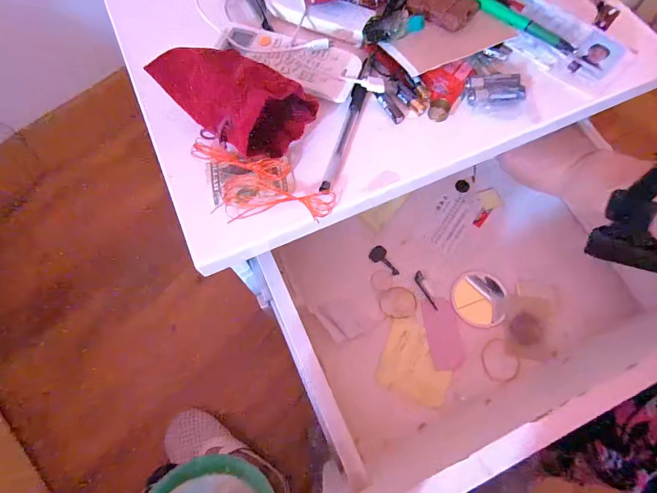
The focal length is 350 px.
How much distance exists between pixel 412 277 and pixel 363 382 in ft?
0.438

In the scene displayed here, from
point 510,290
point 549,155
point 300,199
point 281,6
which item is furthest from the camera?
point 510,290

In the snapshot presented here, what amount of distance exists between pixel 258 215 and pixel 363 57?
0.177 metres

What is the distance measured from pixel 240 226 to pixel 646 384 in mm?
330

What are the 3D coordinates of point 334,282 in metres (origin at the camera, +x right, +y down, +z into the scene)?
(0.007, 0.042, 0.412)

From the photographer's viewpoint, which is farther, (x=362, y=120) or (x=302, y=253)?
(x=302, y=253)

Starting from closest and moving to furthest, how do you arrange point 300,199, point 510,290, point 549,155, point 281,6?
1. point 300,199
2. point 281,6
3. point 549,155
4. point 510,290

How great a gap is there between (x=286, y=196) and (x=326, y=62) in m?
0.123

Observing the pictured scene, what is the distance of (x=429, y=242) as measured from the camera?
1.414ft

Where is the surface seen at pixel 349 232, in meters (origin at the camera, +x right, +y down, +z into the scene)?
(0.025, -0.017, 0.434)

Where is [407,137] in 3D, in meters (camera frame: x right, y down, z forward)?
(0.068, -0.093, 0.300)

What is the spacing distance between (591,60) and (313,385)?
0.389 metres

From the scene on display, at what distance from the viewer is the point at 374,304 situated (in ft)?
1.330

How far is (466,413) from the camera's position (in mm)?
361

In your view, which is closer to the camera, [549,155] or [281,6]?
[281,6]

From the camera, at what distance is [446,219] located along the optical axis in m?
0.444

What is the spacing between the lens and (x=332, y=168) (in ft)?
0.927

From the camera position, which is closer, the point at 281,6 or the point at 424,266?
the point at 281,6

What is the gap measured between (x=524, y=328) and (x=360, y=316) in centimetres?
18.8

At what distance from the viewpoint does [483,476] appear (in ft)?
0.783

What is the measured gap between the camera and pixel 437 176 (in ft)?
0.957

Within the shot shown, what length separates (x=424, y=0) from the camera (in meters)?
0.310

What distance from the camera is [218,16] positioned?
1.109 ft
